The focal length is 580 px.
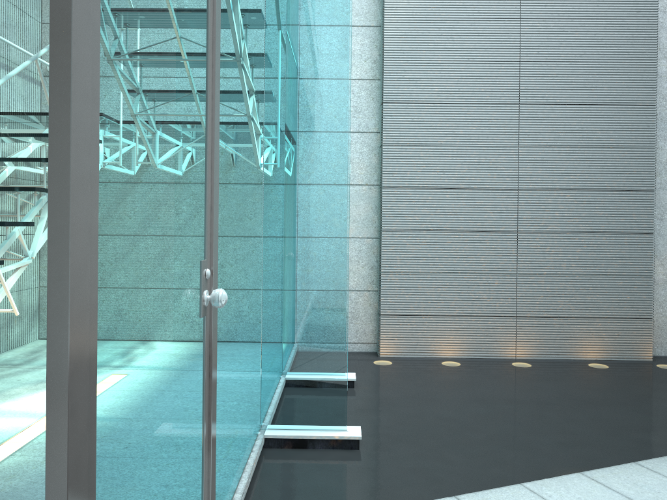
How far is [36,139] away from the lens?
3166mm

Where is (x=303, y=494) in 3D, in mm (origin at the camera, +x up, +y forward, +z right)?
(-940, 2050, -108)

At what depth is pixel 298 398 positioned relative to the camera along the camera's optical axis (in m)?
2.52

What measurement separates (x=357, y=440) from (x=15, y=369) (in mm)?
2293

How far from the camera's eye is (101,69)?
83cm

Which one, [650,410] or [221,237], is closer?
[221,237]

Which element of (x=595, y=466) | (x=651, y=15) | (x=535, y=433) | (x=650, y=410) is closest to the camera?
(x=595, y=466)

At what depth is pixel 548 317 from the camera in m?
4.22

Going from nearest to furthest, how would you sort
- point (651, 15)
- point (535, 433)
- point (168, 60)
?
point (168, 60) < point (535, 433) < point (651, 15)

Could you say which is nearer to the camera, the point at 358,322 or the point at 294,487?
the point at 294,487

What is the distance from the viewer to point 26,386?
3158 mm

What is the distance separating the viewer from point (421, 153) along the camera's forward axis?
4212 millimetres

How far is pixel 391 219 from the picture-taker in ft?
13.9

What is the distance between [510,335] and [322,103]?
254 cm

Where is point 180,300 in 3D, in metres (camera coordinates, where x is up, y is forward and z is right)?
(-0.15, 1.25, -0.33)

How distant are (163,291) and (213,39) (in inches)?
28.8

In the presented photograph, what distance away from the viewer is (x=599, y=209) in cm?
421

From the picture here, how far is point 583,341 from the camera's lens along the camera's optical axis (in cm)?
421

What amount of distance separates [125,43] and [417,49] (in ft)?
11.7

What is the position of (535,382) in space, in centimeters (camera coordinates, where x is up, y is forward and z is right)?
(-95, 358, 125)

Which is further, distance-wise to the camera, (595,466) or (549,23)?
(549,23)

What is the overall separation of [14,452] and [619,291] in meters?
3.88

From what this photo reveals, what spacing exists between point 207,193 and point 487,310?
3165 mm
